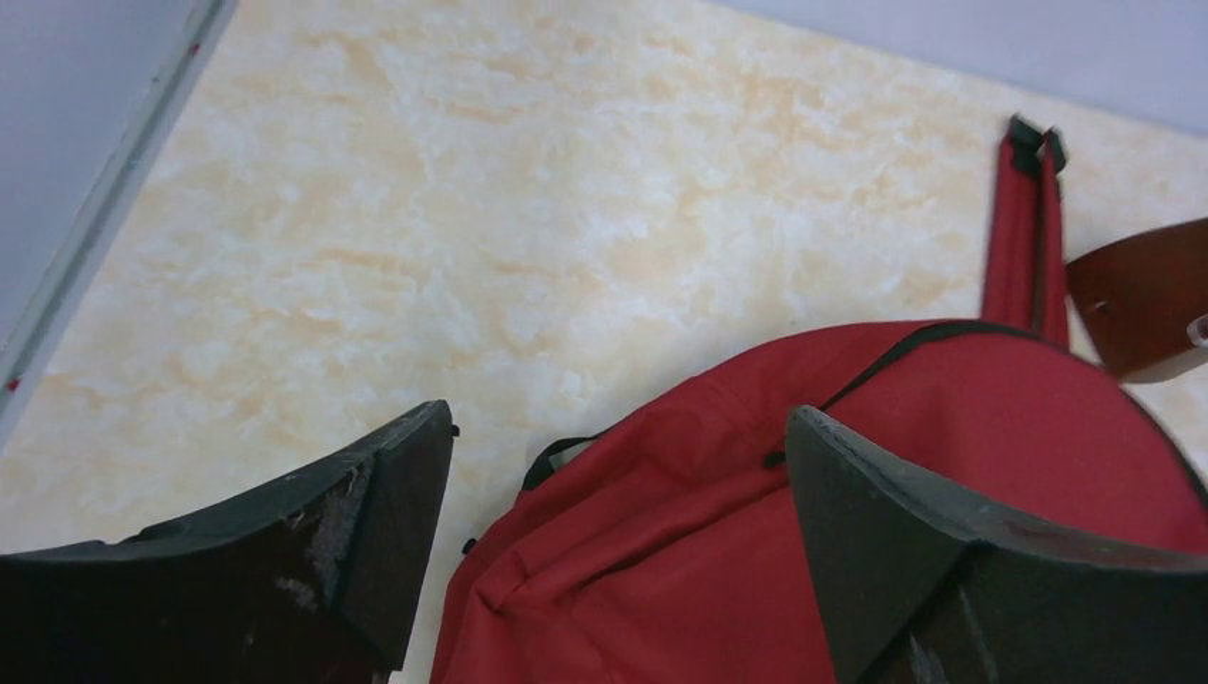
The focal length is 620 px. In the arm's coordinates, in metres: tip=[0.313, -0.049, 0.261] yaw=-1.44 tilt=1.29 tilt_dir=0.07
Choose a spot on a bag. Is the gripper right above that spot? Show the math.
Bag: pixel (1005, 421)
Where the gripper would land: (543, 525)
Gap right in the picture ≈ 0.249 m
Gap up in the picture ≈ 0.055 m
Picture right, in the arm's axes = (cos(yaw), sin(yaw)) = (cos(-1.44), sin(-1.44)) = (0.130, -0.991)
Picture up, in the arm's axes = (-sin(yaw), cos(yaw)) = (0.991, 0.130)
Move = gap right × picture right + gap up × picture up = 0.249 × (0.130, -0.991) + 0.055 × (0.991, 0.130) = (0.087, -0.240) m
Goal = tip + move = (0.313, -0.049) + (0.087, -0.240) = (0.400, -0.289) m
Distance to move = √(0.087² + (-0.240)²) = 0.255 m
Lined up (within 0.02 m)? 0.255 ≥ 0.02, so no
